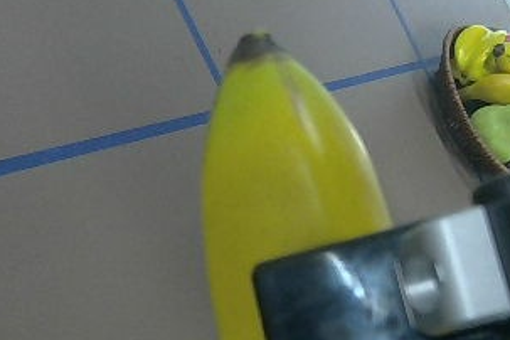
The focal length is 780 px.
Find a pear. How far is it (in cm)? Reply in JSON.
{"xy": [502, 125], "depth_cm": 96.5}
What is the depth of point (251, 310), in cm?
13.8
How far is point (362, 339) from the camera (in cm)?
12.3
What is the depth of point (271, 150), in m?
0.143
